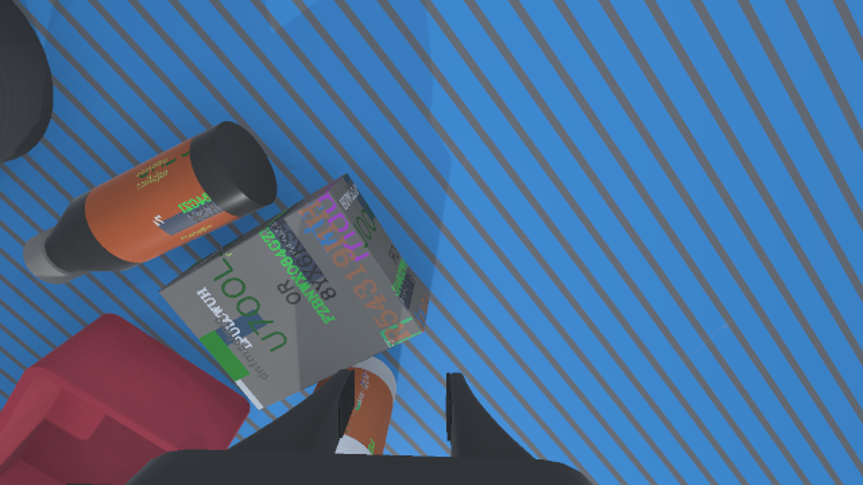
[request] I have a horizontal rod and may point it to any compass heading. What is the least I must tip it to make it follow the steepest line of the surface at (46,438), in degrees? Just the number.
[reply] 0
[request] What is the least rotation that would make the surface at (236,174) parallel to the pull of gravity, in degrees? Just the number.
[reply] 1
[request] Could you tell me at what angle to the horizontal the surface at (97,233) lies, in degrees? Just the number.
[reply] 4
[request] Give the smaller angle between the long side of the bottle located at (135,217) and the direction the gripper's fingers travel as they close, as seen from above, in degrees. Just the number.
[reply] 26
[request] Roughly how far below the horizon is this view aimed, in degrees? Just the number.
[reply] 68
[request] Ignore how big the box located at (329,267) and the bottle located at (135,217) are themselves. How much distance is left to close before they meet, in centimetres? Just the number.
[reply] 0.8
